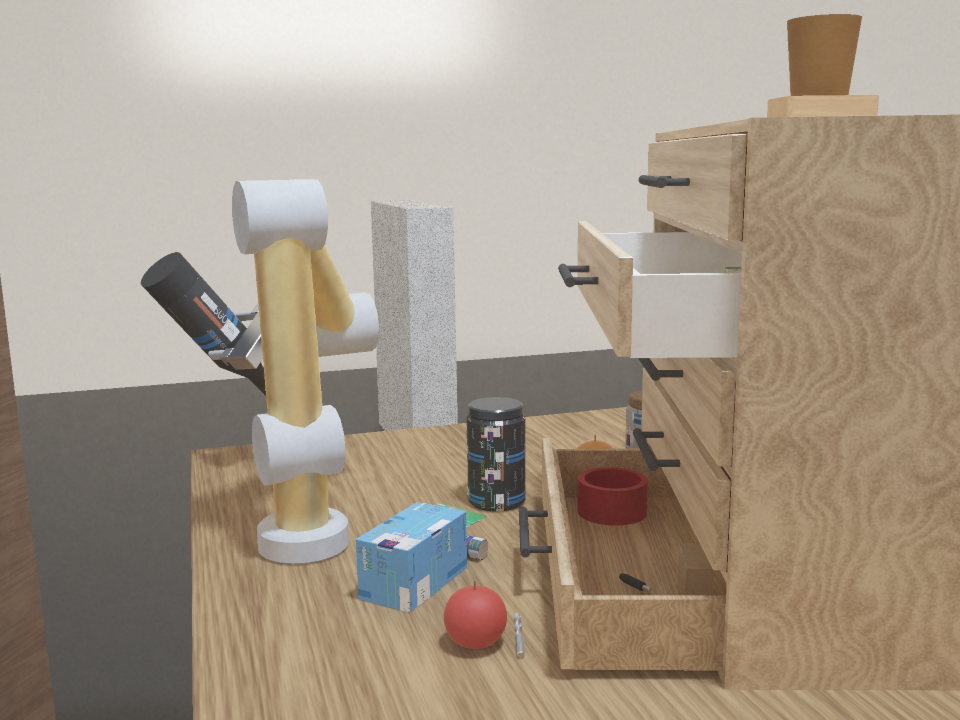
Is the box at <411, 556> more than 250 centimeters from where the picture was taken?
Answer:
no
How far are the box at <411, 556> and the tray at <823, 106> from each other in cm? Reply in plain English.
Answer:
Roughly 61.8 centimeters in a straight line.
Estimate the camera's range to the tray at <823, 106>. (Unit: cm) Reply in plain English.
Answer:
Roughly 88.1 centimeters from the viewpoint.
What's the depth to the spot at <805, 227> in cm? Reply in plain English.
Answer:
76.5 centimeters or so.
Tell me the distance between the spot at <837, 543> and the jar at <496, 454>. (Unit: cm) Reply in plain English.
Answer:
About 53.9 centimeters, straight-line.
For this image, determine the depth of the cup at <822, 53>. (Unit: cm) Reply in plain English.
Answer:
Maybe 94.5 centimeters.
